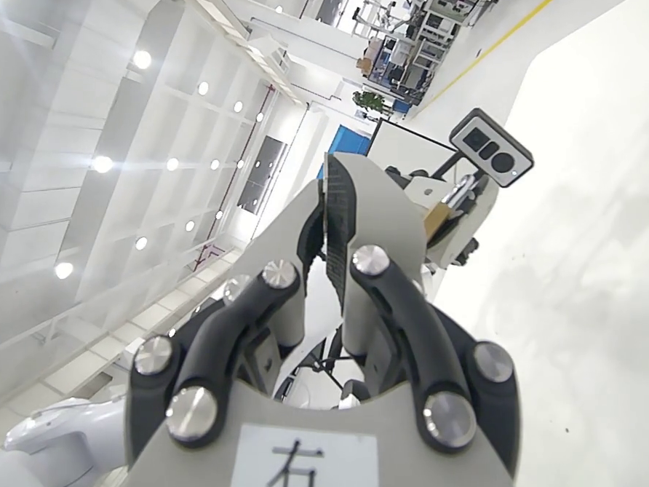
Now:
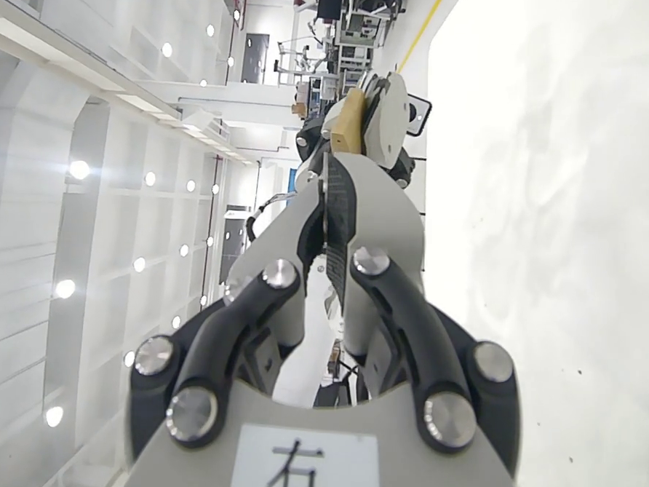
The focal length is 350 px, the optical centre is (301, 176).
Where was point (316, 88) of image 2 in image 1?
[388, 48]
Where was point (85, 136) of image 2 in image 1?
[155, 29]
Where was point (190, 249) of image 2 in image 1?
[220, 165]
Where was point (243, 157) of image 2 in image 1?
[295, 95]
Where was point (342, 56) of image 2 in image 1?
[426, 24]
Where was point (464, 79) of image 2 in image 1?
[557, 110]
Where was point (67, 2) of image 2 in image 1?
out of view
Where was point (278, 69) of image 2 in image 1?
[357, 17]
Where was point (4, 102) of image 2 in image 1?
out of view
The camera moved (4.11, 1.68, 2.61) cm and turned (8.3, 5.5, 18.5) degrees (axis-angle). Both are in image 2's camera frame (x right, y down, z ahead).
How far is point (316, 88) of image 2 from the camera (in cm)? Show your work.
In image 1: (388, 48)
Lens distortion: small
Without the rotation = (388, 48) rotated by (-8.3, -5.5, -18.5) degrees = (316, 89)
Parallax in y = 89 − 88 = 1 px, too small to triangulate
Estimated depth ≈ 620.6 cm
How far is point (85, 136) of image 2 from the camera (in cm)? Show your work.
In image 1: (155, 29)
Lens distortion: small
Without the rotation = (155, 29) rotated by (-8.3, -5.5, -18.5) degrees = (89, 138)
Parallax in x = 89 − 85 = 4 px, too small to triangulate
Estimated depth ≈ 411.6 cm
